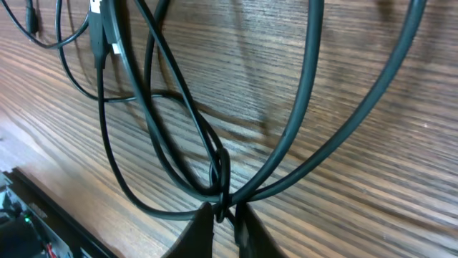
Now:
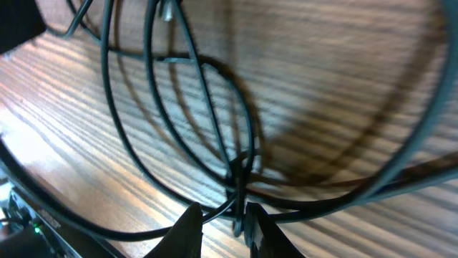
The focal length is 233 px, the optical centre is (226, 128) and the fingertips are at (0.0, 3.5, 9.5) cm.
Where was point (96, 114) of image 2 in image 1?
[75, 120]
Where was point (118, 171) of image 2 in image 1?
[96, 167]
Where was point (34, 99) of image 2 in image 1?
[30, 109]
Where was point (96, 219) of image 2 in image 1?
[81, 213]
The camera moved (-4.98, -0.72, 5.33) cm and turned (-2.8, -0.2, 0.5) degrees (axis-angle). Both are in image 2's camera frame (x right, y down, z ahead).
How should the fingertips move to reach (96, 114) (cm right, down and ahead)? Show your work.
Same point in image 1: (75, 120)
Lens distortion: small
With the camera's turn undone = (75, 120) rotated by (2.8, 0.2, -0.5) degrees = (76, 110)
Disparity in x = 76 - 96 = -20 px
Pixels from centre = 76 - 226 = -150 px
Depth = (focal length * move right - pixels from centre * move ahead) / disparity = (233 * (-4.98) - (-150) * 5.33) / (-20) = (-1160.34 - (-799.5)) / (-20) = -360.84 / (-20) = 18.0 cm
Right of the camera ≈ -10.2 cm
Down from the camera ≈ -1.1 cm
From the fingertips = (right, down, depth) - fingertips = (-10.2, -1.1, 18.0) - (0.0, 3.5, 9.5) = (-10.2, -4.6, 8.5) cm
Between the fingers? no
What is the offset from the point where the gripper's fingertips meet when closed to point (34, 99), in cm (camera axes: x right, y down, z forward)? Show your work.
Same point in image 1: (30, 109)
Lens distortion: small
With the camera's turn undone = (30, 109) rotated by (2.8, 0.2, -0.5) degrees = (30, 99)
Disparity in x = 30 - 34 = -4 px, too small to triangulate
Depth by eye ≈ 23.0 cm
Right of the camera ≈ -19.2 cm
Down from the camera ≈ -2.9 cm
From the fingertips = (right, down, depth) - fingertips = (-19.2, -2.9, 23.0) - (0.0, 3.5, 9.5) = (-19.2, -6.4, 13.5) cm
Between the fingers? no
